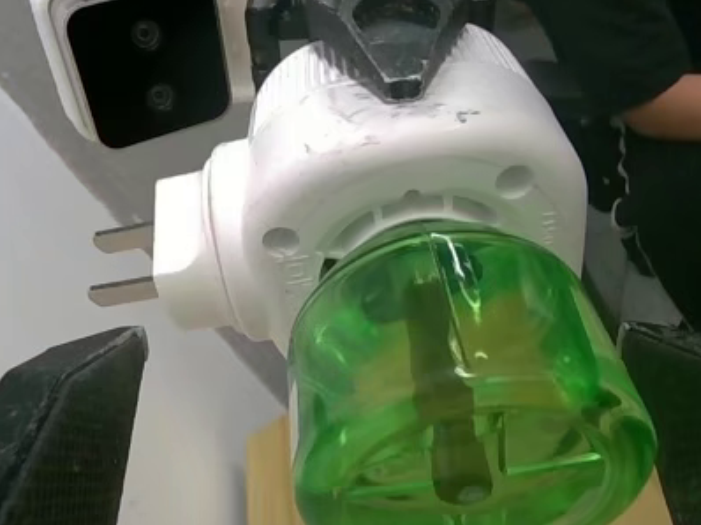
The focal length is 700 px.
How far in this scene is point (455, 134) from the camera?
94 millimetres

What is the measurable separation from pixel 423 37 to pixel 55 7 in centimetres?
10.0

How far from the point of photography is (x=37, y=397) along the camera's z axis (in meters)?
0.072

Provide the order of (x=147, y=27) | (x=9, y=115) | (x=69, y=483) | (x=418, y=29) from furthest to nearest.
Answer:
(x=9, y=115) > (x=147, y=27) > (x=418, y=29) > (x=69, y=483)

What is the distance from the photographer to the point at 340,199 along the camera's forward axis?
0.314ft

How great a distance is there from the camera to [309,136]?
9.7 cm

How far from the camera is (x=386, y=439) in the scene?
3.07 inches

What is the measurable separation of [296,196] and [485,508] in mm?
48

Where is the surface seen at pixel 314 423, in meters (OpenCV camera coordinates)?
(-0.004, 0.020, 0.084)

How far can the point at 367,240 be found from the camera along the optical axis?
0.096m

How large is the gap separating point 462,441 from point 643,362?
0.032 metres

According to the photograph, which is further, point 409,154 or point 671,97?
point 671,97

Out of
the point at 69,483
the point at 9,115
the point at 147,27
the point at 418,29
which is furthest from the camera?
the point at 9,115

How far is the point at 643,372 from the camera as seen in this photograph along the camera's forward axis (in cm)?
9.5

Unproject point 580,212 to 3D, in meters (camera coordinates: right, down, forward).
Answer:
(0.034, -0.007, 0.105)

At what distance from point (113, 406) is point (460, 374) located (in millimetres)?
43

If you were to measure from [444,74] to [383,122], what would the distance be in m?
0.014

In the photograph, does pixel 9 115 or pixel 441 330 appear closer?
pixel 441 330

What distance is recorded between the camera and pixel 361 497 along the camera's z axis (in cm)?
8.3

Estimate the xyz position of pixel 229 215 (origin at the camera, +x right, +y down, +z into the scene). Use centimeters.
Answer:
(-1.9, -0.7, 10.9)

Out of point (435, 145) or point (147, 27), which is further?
point (147, 27)

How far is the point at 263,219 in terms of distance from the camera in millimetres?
98

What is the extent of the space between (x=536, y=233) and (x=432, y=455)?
4.1 cm
